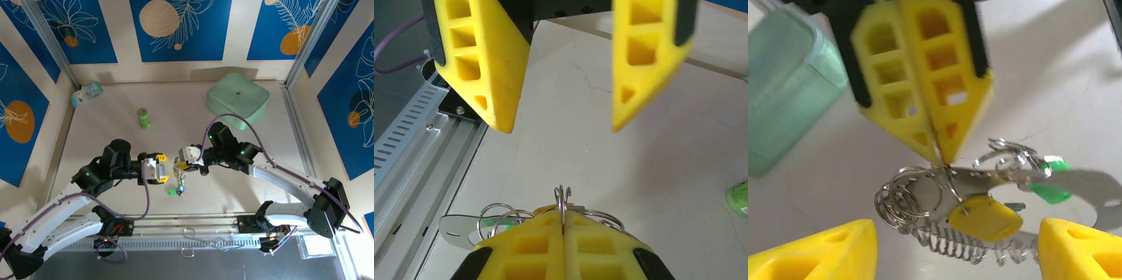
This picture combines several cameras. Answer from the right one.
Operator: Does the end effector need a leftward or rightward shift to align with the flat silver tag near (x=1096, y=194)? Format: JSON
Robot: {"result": "right"}
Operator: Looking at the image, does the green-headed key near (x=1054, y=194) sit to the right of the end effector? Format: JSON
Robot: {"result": true}
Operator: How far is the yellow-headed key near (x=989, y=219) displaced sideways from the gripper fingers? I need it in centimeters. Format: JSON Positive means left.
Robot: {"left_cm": -1.4}
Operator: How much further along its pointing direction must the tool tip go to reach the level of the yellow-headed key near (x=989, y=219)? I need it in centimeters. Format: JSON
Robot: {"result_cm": 4.0}
